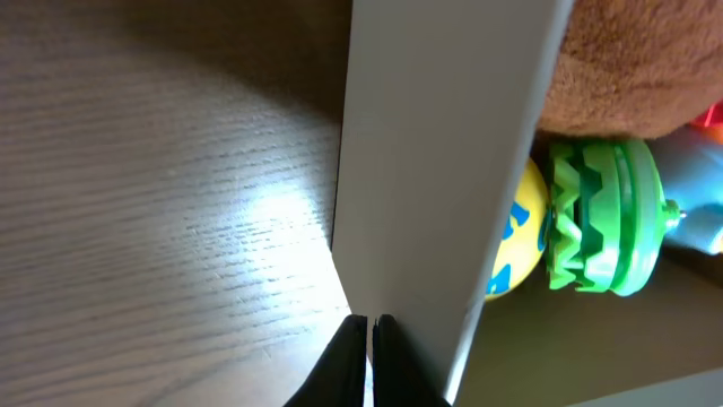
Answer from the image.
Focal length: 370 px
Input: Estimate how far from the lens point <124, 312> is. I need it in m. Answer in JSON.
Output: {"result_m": 0.157}
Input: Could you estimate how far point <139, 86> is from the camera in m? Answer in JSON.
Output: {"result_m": 0.122}
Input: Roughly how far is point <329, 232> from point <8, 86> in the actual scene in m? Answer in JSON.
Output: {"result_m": 0.120}
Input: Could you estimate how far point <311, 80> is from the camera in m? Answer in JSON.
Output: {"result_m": 0.138}
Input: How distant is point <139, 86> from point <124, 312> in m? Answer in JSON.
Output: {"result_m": 0.097}
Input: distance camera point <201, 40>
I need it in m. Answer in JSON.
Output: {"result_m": 0.122}
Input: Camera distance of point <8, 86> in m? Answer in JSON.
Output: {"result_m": 0.112}
